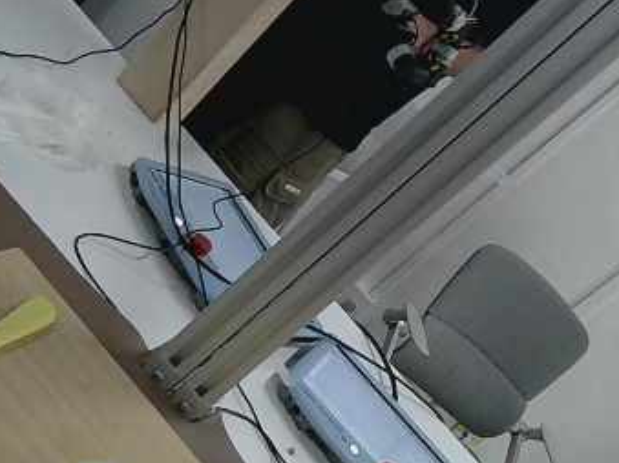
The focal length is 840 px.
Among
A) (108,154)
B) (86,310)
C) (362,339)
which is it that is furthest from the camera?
(362,339)

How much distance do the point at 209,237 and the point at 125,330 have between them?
0.439 meters

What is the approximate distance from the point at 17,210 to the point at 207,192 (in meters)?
0.532

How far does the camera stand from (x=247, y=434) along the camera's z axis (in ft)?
3.036

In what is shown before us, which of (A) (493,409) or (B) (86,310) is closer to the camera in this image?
(B) (86,310)

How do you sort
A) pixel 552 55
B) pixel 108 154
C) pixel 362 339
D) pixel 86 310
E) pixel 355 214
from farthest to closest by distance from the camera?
pixel 362 339, pixel 108 154, pixel 86 310, pixel 355 214, pixel 552 55

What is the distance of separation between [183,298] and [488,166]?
53.7 centimetres

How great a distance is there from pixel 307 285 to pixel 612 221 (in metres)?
1.980

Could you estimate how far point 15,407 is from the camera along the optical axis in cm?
52.9

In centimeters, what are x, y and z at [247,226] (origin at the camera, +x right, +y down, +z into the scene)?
(-9.1, -0.6, 124.8)

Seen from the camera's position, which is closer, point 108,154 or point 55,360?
point 55,360

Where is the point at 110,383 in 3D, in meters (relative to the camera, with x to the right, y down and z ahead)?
(-0.146, 0.112, 0.612)

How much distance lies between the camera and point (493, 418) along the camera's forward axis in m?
2.161

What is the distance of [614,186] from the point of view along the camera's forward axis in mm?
2388

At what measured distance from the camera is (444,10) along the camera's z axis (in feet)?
4.021

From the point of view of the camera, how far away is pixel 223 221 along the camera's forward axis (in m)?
1.199

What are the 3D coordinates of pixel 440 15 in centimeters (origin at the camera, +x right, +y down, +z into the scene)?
(18.7, -30.6, 123.0)

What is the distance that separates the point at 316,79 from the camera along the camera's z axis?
158.2 cm

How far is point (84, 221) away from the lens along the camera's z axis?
986 mm

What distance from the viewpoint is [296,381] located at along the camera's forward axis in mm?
1032

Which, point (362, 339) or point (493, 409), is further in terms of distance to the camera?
point (493, 409)

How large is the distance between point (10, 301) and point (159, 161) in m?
0.675

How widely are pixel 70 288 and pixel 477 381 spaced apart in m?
1.620
